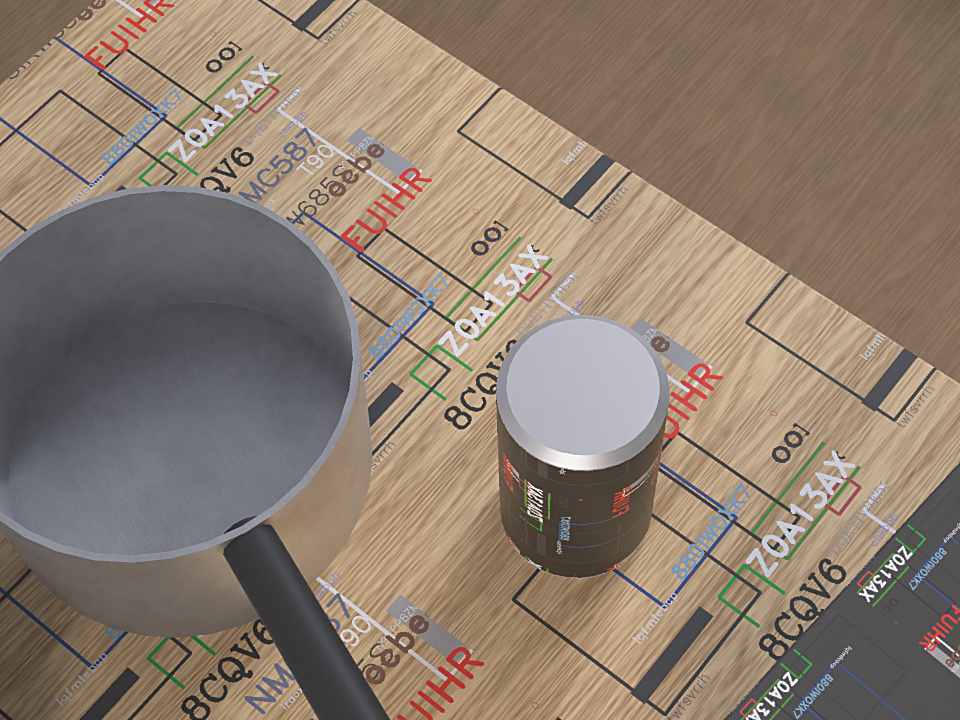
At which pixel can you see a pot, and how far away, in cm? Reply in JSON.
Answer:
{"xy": [185, 423], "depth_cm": 80.9}

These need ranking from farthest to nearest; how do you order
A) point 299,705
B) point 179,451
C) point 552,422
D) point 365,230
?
point 365,230 → point 179,451 → point 299,705 → point 552,422

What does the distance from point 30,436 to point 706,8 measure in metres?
1.40

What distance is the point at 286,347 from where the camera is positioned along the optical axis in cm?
82.5

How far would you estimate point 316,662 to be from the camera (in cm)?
64.9

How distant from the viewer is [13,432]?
806mm

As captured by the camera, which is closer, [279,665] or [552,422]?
[552,422]

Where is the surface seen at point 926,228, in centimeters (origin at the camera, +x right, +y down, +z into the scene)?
(47.5, -14.0, 191.2)

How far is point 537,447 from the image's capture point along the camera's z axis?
67.1 centimetres

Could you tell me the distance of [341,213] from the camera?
33.98 inches

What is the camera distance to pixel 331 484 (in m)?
0.72

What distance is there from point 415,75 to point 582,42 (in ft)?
3.83

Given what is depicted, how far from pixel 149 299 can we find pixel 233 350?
46 mm

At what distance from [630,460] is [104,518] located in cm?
25.1

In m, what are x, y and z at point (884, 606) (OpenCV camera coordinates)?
(0.120, 0.073, 0.533)

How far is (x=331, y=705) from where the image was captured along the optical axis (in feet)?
2.10

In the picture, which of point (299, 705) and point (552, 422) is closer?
point (552, 422)

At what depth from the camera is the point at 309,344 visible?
0.83 m
